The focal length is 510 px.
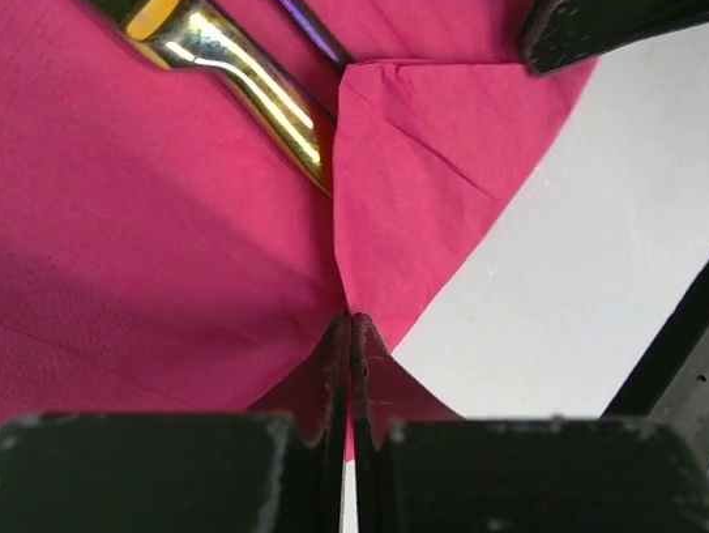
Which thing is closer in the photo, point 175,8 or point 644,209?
point 175,8

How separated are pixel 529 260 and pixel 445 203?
5.7cm

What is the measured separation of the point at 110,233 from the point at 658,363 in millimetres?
285

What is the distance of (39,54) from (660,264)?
259mm

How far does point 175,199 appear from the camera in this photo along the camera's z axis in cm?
12.2

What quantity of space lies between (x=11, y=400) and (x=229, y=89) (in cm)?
8.9

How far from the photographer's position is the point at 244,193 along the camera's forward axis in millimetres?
130

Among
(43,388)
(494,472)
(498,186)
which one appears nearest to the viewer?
(494,472)

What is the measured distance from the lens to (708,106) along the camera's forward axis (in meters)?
0.223

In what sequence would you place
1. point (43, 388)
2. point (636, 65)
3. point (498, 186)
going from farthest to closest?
point (636, 65)
point (498, 186)
point (43, 388)

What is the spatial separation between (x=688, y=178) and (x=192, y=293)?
22.7cm

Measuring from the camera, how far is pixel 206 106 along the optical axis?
119 mm

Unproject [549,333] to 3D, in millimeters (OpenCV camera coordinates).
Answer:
(83, 29, 217)

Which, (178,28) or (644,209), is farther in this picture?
(644,209)

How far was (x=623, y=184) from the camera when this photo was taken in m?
0.209

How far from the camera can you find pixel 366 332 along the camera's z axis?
0.418ft

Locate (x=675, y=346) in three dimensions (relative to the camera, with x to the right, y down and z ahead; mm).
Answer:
(180, 45, 284)

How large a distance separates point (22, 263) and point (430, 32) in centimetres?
11.8

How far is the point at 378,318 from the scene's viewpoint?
0.515 ft

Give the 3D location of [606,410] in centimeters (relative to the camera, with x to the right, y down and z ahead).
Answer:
(13.4, 7.7, 26.9)

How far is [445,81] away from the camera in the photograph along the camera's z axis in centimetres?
14.5

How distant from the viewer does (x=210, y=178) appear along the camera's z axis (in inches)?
4.91

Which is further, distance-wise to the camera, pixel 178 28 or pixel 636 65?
pixel 636 65
